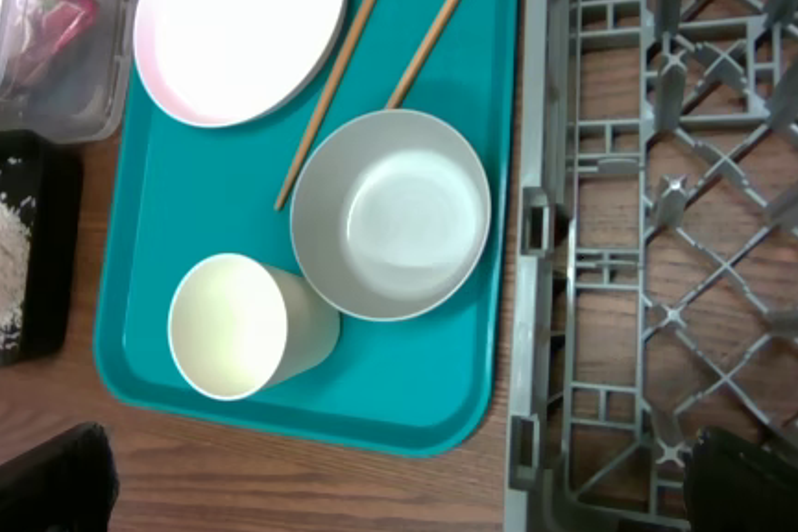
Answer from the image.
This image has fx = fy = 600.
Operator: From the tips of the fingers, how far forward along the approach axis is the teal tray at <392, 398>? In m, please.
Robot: roughly 0.222 meters
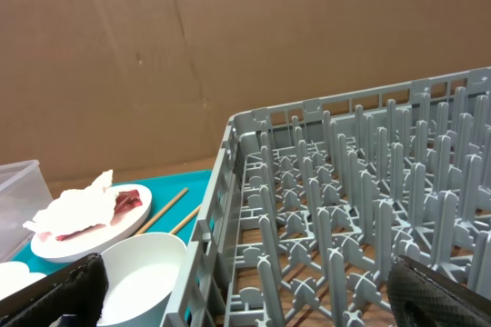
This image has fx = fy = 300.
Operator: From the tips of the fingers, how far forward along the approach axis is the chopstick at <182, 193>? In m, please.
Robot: roughly 0.371 meters
